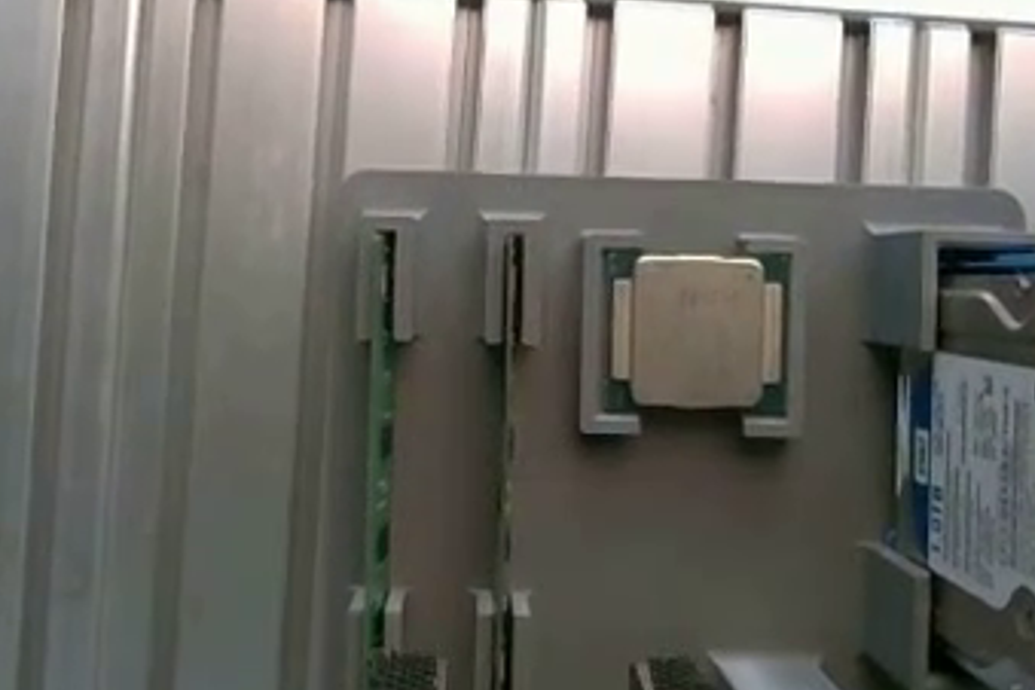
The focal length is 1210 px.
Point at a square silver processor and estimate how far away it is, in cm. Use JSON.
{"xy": [697, 337], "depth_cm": 34.7}
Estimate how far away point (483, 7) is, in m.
0.371
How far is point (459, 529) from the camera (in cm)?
35.7
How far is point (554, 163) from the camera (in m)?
0.368
